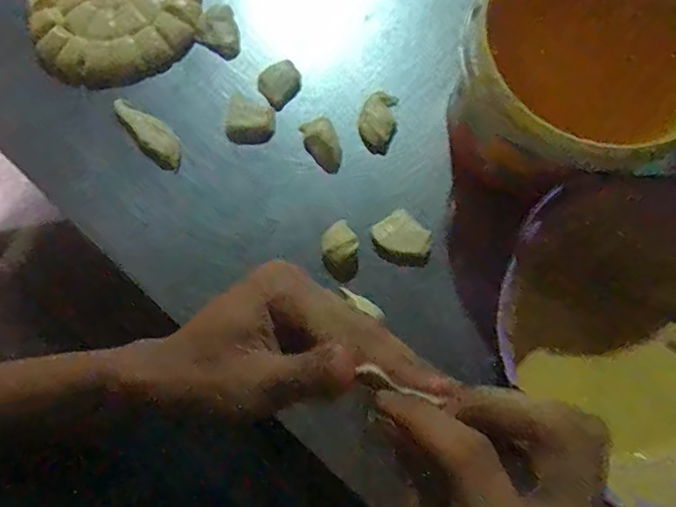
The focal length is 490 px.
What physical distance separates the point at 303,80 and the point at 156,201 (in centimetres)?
22.4

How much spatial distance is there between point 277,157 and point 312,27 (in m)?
0.178

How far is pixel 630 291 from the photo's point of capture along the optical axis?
543 mm

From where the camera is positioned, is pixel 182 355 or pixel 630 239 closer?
pixel 182 355

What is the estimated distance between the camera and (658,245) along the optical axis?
527 mm

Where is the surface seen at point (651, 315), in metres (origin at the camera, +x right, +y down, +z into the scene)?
(0.334, 0.066, 0.534)

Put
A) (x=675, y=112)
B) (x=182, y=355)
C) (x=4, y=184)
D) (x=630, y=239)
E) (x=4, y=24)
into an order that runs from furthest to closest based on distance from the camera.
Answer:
(x=4, y=184)
(x=4, y=24)
(x=630, y=239)
(x=675, y=112)
(x=182, y=355)

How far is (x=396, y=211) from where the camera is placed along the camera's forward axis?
0.560m

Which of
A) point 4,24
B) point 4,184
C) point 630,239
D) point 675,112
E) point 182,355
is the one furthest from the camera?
point 4,184

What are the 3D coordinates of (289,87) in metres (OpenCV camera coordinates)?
(-0.058, -0.196, 0.581)

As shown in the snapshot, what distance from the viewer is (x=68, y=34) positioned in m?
0.568

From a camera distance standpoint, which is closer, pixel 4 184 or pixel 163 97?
pixel 163 97

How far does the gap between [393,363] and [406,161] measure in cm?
40.0

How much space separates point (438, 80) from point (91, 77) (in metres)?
0.411

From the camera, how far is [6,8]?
88.9 centimetres

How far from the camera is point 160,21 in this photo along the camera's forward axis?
1.931 feet

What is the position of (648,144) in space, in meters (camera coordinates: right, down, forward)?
(0.255, -0.090, 0.412)

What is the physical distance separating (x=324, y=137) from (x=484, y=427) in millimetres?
442

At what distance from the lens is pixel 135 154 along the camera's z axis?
55.6 centimetres

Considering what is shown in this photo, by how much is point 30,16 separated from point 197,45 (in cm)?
20.1

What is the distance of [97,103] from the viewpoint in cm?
55.8

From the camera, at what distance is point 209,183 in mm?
569

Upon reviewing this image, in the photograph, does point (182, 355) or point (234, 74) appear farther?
point (234, 74)
